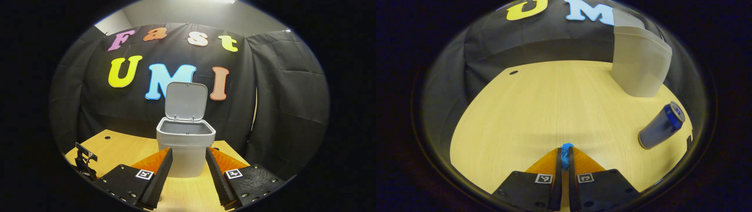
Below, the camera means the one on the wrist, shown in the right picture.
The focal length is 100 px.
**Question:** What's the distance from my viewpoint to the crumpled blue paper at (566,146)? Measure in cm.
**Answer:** 13.9

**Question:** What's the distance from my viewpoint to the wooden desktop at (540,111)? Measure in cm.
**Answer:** 23.6

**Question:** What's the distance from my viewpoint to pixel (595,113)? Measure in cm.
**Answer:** 22.4

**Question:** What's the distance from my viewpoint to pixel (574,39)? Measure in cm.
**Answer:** 43.8

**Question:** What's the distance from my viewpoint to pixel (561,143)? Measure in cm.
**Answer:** 17.2

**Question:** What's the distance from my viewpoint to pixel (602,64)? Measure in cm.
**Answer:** 51.5

